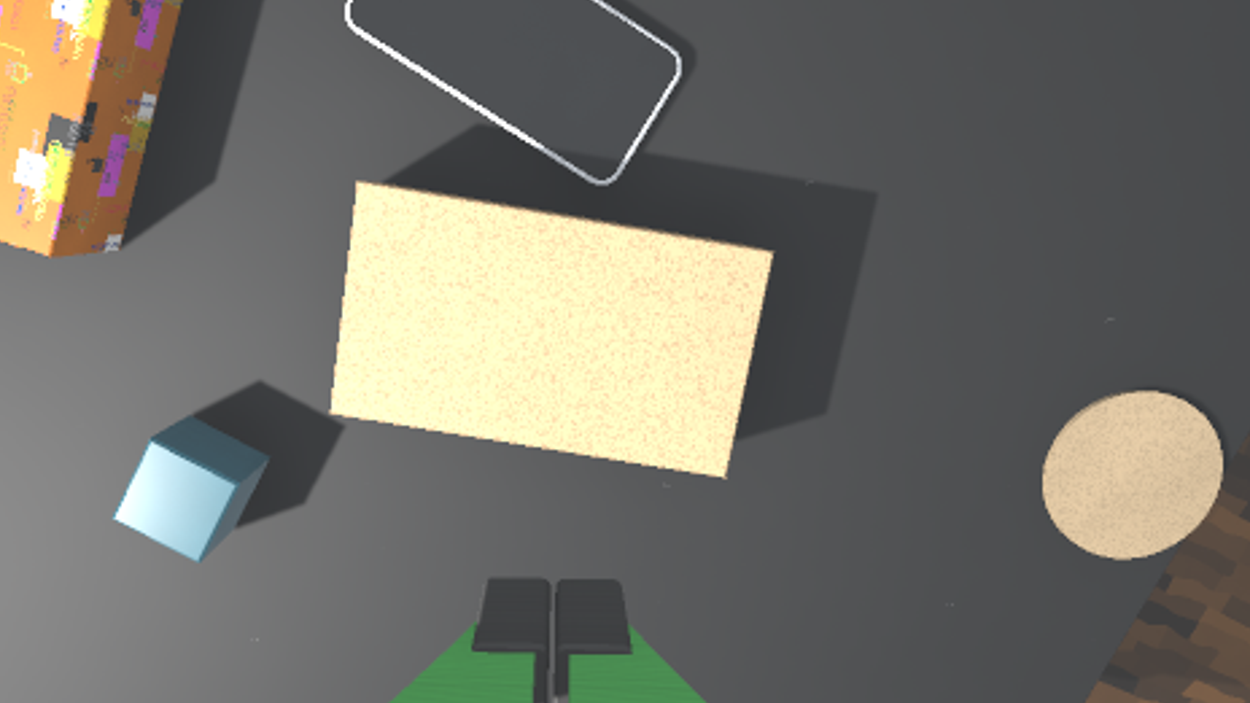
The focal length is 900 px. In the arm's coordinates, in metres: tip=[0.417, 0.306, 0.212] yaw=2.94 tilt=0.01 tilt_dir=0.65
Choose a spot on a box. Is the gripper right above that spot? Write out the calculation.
Box: at (548, 329)
Going straight down, the gripper lands at: (562, 331)
Offset right in the image ≈ -0.006 m
Offset up in the image ≈ 0.001 m
Image right, in the arm's axes = (cos(yaw), sin(yaw)) = (cos(2.94), sin(2.94)) = (-0.980, 0.200)
Image up, in the arm's axes = (-sin(yaw), cos(yaw)) = (-0.200, -0.980)
Move = offset right × image right + offset up × image up = -0.006 × (-0.980, 0.200) + 0.001 × (-0.200, -0.980) = (0.006, -0.002) m
Goal = tip + move = (0.417, 0.306) + (0.006, -0.002) = (0.423, 0.304) m
Length of the move = √(0.006² + (-0.002)²) = 0.006 m
Lined up (within 0.02 m)? 0.006 < 0.02, so yes
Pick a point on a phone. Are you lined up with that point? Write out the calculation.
Phone: at (513, 36)
Going straight down, the gripper lands at: (562, 331)
Offset right in the image ≈ -0.025 m
Offset up in the image ≈ 0.128 m
Image right, in the arm's axes = (cos(yaw), sin(yaw)) = (cos(2.94), sin(2.94)) = (-0.980, 0.200)
Image up, in the arm's axes = (-sin(yaw), cos(yaw)) = (-0.200, -0.980)
Move = offset right × image right + offset up × image up = -0.025 × (-0.980, 0.200) + 0.128 × (-0.200, -0.980) = (-0.001, -0.130) m
Goal = tip + move = (0.417, 0.306) + (-0.001, -0.130) = (0.416, 0.176) m
Length of the move = √((-0.001)² + (-0.130)²) = 0.130 m
Lined up (within 0.02 m)? 0.130 ≥ 0.02, so no
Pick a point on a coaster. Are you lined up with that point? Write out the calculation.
Coaster: at (1132, 475)
Going straight down, the gripper lands at: (562, 331)
Offset right in the image ≈ 0.287 m
Offset up in the image ≈ -0.073 m
Image right, in the arm's axes = (cos(yaw), sin(yaw)) = (cos(2.94), sin(2.94)) = (-0.980, 0.200)
Image up, in the arm's axes = (-sin(yaw), cos(yaw)) = (-0.200, -0.980)
Move = offset right × image right + offset up × image up = 0.287 × (-0.980, 0.200) + (-0.073) × (-0.200, -0.980) = (-0.267, 0.129) m
Goal = tip + move = (0.417, 0.306) + (-0.267, 0.129) = (0.150, 0.435) m
Length of the move = √((-0.267)² + 0.129²) = 0.297 m
Lined up (within 0.02 m)? 0.297 ≥ 0.02, so no
